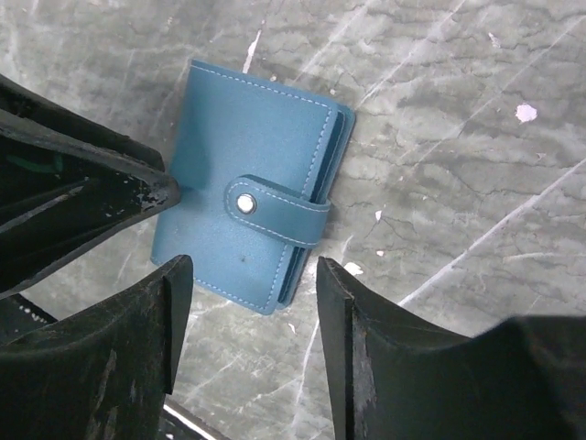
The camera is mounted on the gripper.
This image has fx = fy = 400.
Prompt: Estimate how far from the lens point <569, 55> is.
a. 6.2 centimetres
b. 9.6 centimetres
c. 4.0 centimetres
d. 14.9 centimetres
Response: d. 14.9 centimetres

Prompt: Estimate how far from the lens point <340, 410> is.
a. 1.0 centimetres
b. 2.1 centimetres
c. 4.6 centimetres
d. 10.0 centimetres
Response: d. 10.0 centimetres

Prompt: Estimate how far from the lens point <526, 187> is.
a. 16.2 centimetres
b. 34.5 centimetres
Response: a. 16.2 centimetres

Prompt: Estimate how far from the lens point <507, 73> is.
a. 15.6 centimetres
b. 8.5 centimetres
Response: a. 15.6 centimetres

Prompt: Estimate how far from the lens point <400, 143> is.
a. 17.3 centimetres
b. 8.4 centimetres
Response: a. 17.3 centimetres

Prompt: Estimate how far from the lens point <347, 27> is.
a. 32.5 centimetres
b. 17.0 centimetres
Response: b. 17.0 centimetres

